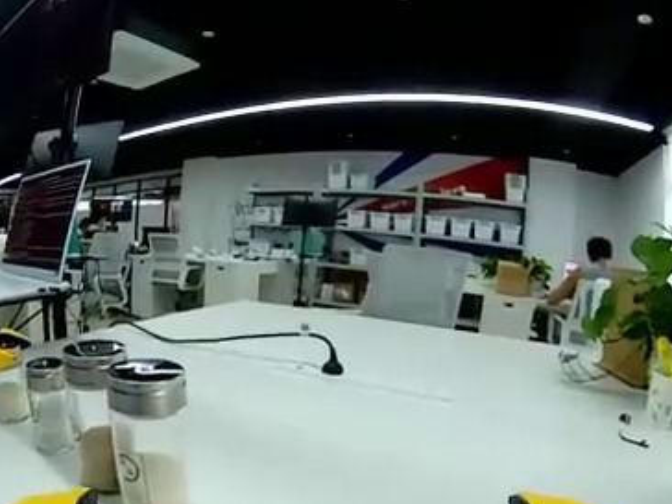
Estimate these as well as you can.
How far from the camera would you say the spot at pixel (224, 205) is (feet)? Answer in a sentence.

It's about 18.4 ft away.

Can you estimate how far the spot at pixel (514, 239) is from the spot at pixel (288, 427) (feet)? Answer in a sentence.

The distance is about 15.8 ft.

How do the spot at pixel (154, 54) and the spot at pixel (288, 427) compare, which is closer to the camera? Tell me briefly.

The spot at pixel (288, 427), I think.

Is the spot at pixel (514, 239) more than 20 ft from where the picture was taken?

No.

